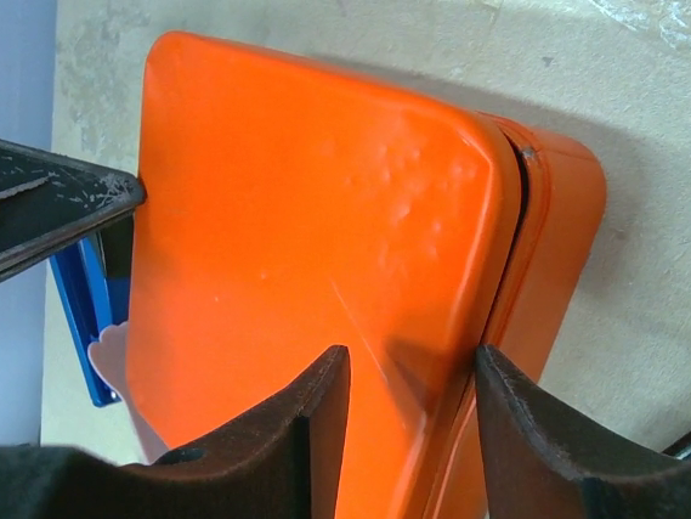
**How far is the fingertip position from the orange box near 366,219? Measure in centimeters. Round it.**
4

